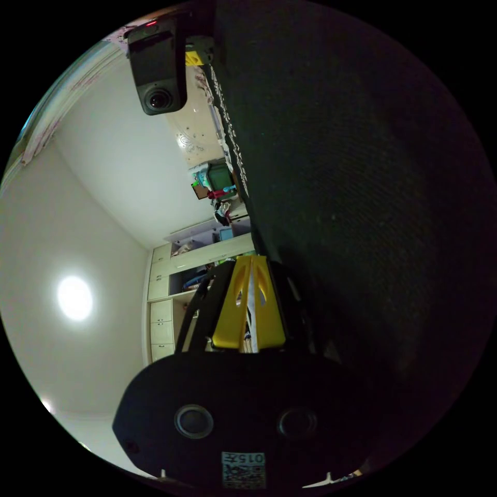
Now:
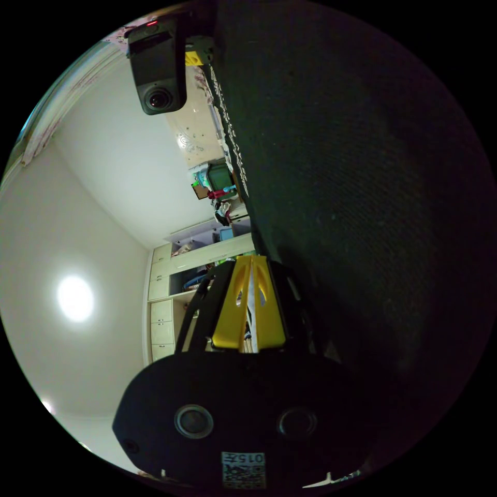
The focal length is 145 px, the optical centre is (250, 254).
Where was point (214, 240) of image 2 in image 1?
[214, 240]
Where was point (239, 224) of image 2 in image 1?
[239, 224]
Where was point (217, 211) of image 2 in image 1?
[216, 211]
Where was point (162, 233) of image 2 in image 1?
[162, 233]
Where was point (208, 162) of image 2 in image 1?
[208, 162]
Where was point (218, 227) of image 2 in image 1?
[218, 227]
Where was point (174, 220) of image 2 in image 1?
[173, 220]
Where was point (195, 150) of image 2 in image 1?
[195, 150]
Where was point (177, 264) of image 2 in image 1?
[177, 264]
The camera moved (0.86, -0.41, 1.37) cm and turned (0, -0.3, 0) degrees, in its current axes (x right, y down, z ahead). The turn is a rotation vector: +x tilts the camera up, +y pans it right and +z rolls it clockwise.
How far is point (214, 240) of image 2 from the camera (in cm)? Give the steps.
Match in image 1: (214, 240)
Lens distortion: small
Corrected for the turn = (214, 240) rotated by (0, 0.3, 0) degrees = (215, 240)
Shift in x = 215 - 214 = 1 px, too small to triangulate
Depth by eye ≈ 341.4 cm
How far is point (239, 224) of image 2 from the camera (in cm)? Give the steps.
Match in image 1: (239, 224)
Lens distortion: small
Corrected for the turn = (239, 224) rotated by (0, 0.3, 0) degrees = (240, 224)
Shift in x = 240 - 239 = 1 px, too small to triangulate
Depth by eye ≈ 337.2 cm
